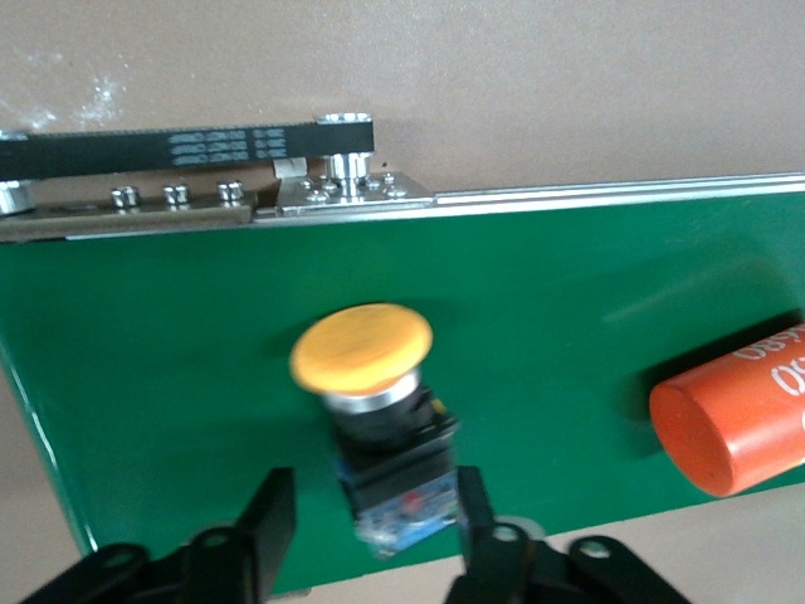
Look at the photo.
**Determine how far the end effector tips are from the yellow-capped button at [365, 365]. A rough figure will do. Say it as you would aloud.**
Five centimetres.

